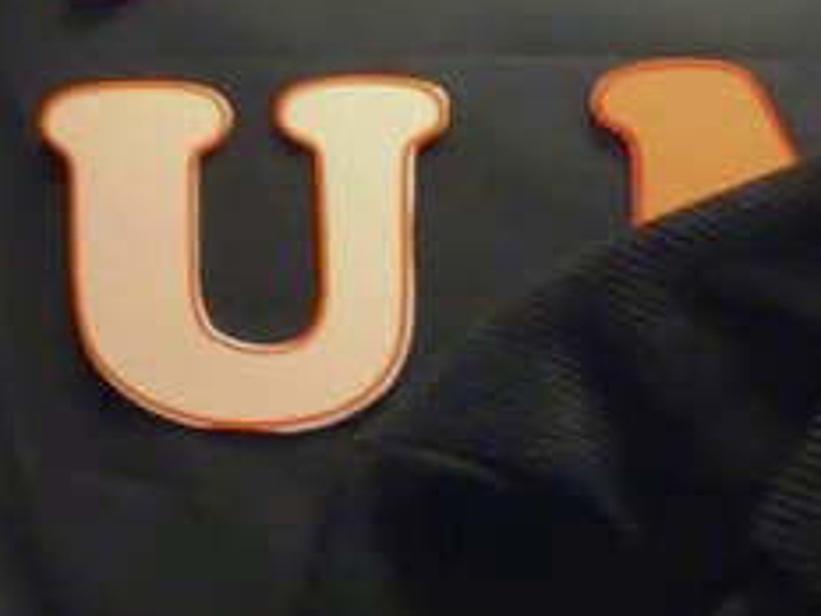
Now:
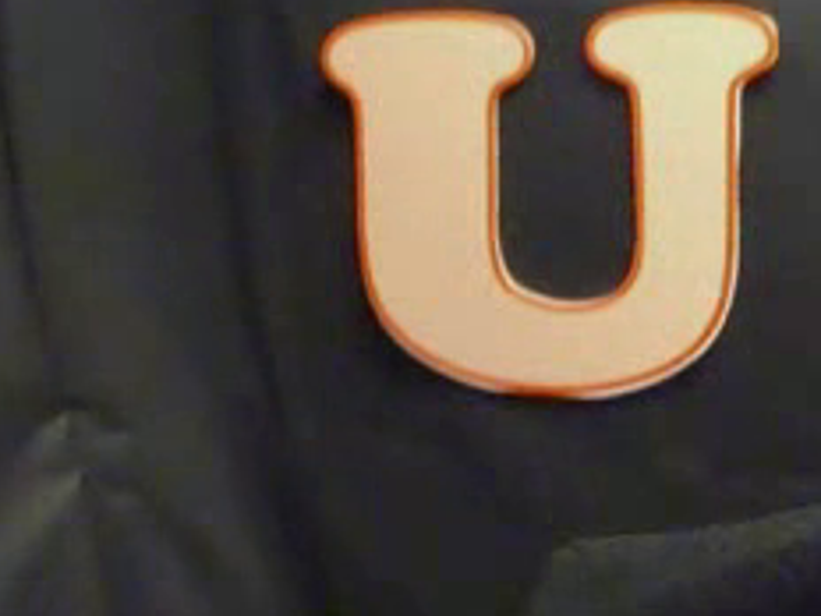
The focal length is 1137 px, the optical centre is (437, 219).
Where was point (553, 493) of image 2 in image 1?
[252, 519]
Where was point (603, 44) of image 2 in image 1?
[292, 112]
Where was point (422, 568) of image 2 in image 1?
[138, 591]
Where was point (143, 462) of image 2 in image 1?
out of view
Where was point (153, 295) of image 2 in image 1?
out of view
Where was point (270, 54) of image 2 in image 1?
out of view
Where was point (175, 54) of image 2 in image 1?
out of view
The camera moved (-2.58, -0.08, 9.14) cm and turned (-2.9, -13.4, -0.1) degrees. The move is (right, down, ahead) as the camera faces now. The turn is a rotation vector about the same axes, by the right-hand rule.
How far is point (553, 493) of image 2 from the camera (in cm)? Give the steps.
In image 1: (252, 519)
Lens distortion: too large to triangulate
Depth ≈ 83.3 cm
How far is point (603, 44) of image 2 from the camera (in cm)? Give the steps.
In image 1: (292, 112)
Lens distortion: too large to triangulate
Depth ≈ 76.4 cm
